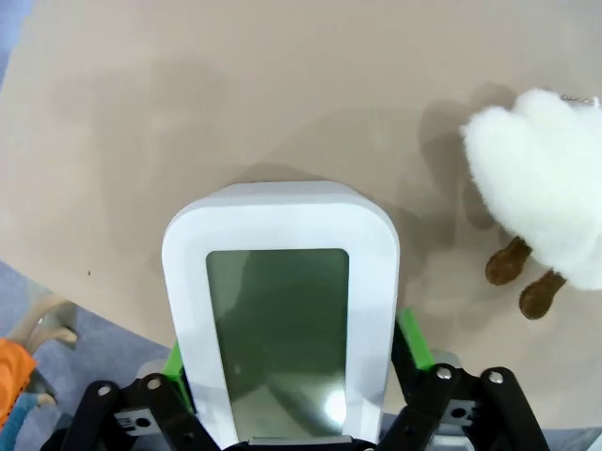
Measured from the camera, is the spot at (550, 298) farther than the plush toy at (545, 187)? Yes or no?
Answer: Yes
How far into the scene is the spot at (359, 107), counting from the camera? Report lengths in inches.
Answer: 4.9
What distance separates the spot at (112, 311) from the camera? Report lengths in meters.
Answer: 0.149
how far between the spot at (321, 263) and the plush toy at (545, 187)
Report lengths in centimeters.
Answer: 8.1
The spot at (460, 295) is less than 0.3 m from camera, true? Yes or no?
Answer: Yes
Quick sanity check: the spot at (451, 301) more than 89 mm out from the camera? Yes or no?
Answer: Yes
